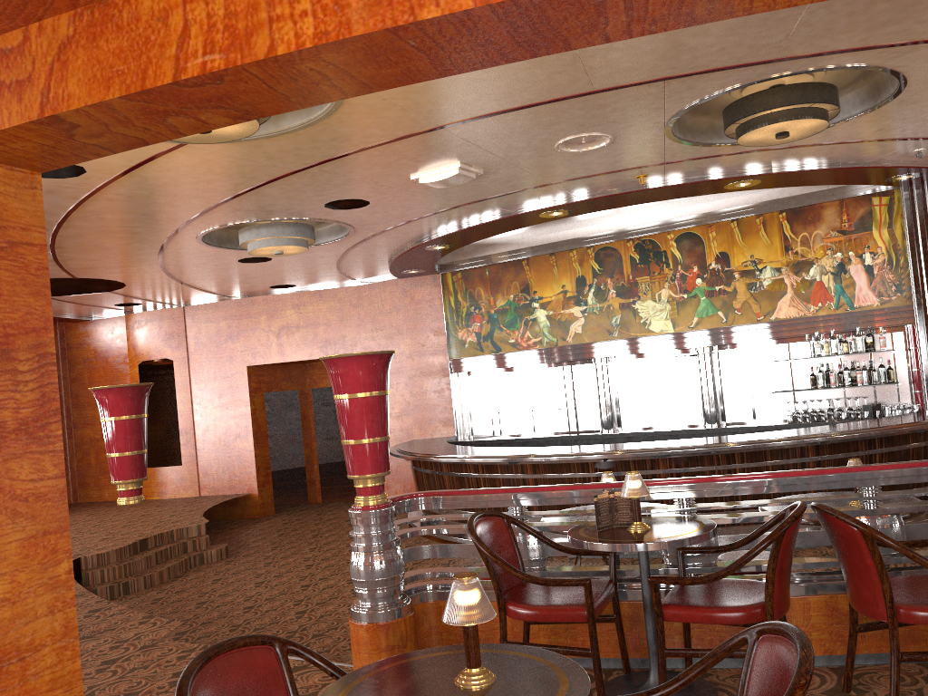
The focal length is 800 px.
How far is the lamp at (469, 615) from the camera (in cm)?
190.7
